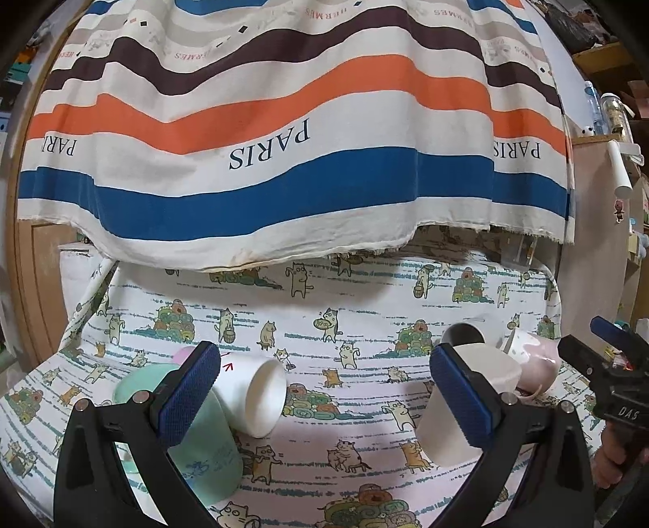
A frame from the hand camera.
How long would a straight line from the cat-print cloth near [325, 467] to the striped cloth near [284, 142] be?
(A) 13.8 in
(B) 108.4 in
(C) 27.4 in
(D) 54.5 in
(A) 13.8 in
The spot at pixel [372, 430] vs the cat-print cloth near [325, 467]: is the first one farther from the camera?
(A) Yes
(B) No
(A) Yes
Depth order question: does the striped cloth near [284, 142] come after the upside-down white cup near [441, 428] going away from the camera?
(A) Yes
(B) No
(A) Yes
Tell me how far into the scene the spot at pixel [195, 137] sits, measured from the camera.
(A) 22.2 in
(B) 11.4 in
(B) 11.4 in
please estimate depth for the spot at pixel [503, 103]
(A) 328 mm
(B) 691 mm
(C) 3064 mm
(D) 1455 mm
(A) 328 mm
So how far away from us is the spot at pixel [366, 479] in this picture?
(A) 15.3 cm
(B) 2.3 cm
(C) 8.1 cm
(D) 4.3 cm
(A) 15.3 cm
